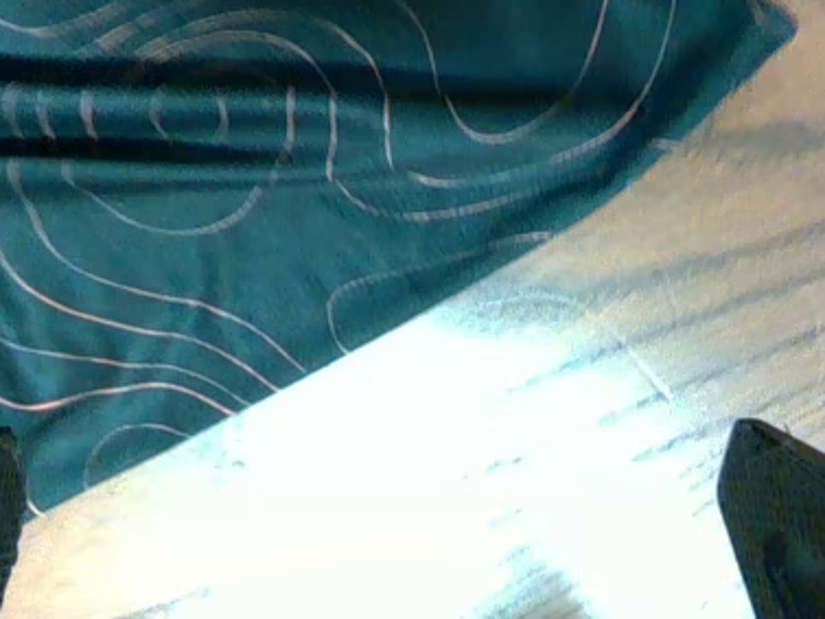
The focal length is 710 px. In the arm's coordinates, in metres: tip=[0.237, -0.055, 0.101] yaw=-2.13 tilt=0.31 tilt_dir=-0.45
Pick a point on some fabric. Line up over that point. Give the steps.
Fabric: at (145, 95)
Going straight down, the gripper lands at: (382, 293)
Gap right in the image ≈ -0.068 m
Gap up in the image ≈ 0.058 m
Image right, in the arm's axes = (cos(yaw), sin(yaw)) = (cos(-2.13), sin(-2.13)) = (-0.531, -0.848)
Image up, in the arm's axes = (-sin(yaw), cos(yaw)) = (0.848, -0.531)
Move = gap right × image right + gap up × image up = -0.068 × (-0.531, -0.848) + 0.058 × (0.848, -0.531) = (0.085, 0.027) m
Goal = tip + move = (0.237, -0.055) + (0.085, 0.027) = (0.322, -0.028) m
Length of the move = √(0.085² + 0.027²) = 0.089 m
Lined up already (within 0.02 m)? 0.089 ≥ 0.02, so no
